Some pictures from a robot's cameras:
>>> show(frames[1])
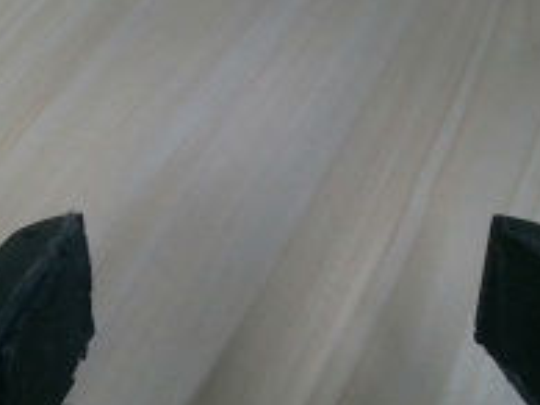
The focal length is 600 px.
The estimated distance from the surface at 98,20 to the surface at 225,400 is 127 mm.
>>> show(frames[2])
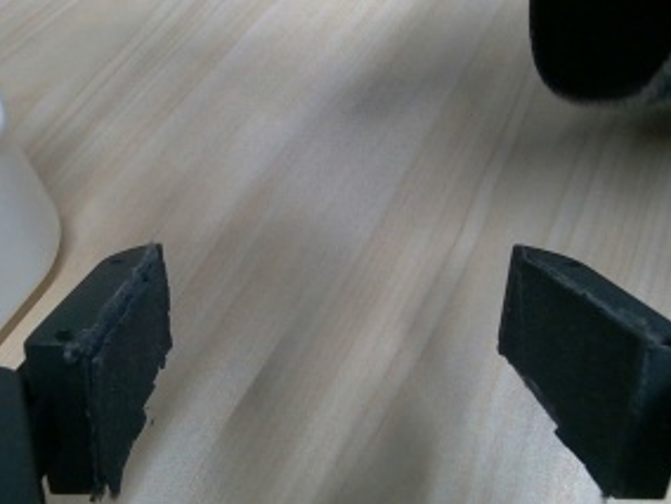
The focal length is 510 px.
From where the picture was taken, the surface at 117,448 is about 72 mm away.
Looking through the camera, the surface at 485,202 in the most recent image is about 163 mm away.
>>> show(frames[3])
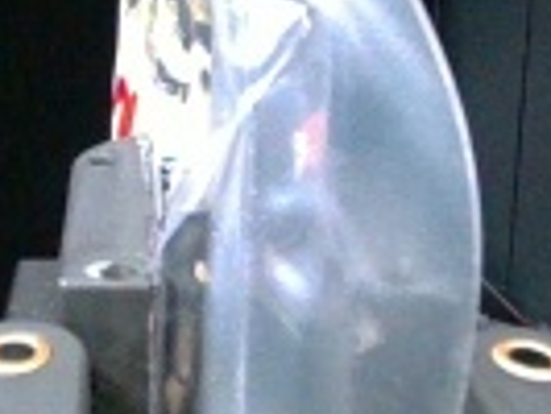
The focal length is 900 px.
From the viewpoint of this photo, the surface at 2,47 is 1043 mm away.
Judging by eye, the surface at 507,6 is 1274 mm from the camera.
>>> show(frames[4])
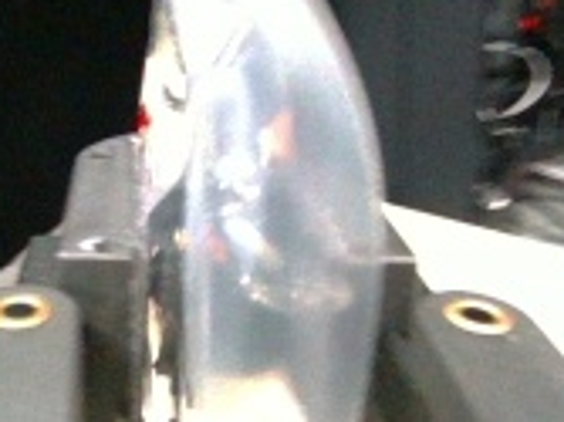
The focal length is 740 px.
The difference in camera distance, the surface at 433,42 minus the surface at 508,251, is 845 mm.
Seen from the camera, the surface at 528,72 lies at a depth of 1498 mm.
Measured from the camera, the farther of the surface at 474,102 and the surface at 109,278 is the surface at 474,102.
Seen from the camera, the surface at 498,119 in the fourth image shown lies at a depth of 1359 mm.
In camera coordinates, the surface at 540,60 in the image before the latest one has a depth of 1286 mm.
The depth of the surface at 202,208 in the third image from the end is 158 mm.
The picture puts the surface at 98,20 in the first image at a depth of 192 mm.
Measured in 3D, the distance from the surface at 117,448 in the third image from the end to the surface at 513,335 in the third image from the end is 70 mm.
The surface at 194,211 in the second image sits 158 mm from the camera.
